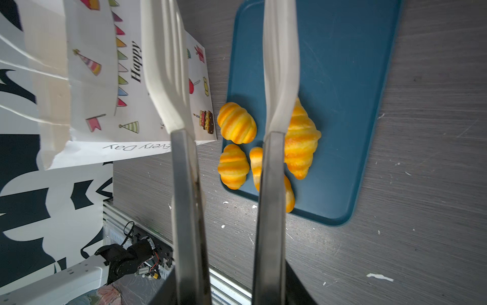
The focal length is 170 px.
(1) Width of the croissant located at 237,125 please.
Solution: About 8.5 centimeters
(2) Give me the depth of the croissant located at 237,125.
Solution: About 32.9 centimeters
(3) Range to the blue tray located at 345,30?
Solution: About 27.1 centimeters
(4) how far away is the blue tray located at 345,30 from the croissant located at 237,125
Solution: About 22.4 centimeters
